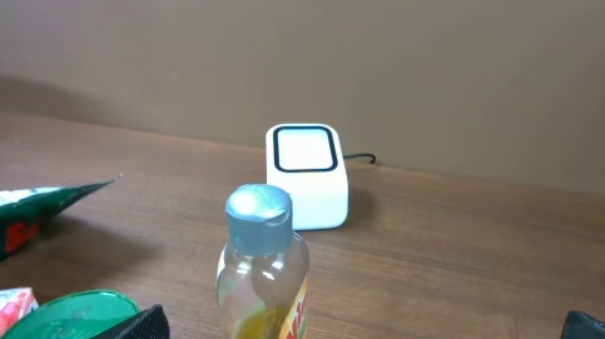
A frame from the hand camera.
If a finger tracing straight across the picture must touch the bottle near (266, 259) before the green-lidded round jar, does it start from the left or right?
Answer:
Right
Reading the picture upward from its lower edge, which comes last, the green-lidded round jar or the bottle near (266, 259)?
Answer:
The bottle
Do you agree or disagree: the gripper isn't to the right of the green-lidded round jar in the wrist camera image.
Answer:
Disagree
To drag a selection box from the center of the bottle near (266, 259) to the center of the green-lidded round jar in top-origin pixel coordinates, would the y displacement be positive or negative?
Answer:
Positive
